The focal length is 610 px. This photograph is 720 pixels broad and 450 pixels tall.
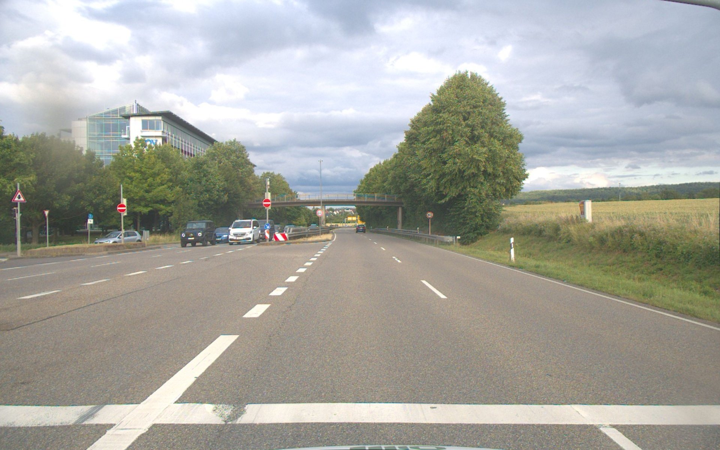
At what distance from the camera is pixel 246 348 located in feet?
24.4

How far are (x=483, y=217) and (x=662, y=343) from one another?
39639 millimetres

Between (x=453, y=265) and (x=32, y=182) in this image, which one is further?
(x=32, y=182)

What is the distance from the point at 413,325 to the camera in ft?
30.1

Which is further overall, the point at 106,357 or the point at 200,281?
the point at 200,281

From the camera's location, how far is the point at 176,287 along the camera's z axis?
14.9 m

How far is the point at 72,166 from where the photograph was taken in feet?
184

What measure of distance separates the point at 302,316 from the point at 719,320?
6877 millimetres

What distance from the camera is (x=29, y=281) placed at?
1784 centimetres

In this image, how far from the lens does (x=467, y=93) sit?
48581mm

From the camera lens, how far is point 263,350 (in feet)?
24.2

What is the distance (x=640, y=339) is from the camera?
821cm

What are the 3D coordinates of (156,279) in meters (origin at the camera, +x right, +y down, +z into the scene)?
(-5.85, 1.54, 16.90)

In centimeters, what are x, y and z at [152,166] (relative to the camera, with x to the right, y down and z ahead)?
(-2718, -663, 7721)

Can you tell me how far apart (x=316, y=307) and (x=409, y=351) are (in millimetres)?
4018

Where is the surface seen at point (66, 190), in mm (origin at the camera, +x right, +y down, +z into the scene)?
(-28079, -2773, 56854)

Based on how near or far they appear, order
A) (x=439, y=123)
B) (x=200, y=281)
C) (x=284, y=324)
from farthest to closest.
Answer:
(x=439, y=123)
(x=200, y=281)
(x=284, y=324)

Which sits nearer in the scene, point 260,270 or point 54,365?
point 54,365

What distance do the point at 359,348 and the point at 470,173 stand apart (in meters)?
39.6

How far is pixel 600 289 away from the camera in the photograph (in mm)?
14651

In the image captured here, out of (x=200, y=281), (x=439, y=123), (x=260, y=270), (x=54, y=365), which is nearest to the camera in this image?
(x=54, y=365)

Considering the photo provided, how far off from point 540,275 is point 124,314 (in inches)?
502

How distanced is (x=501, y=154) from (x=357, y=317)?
1507 inches
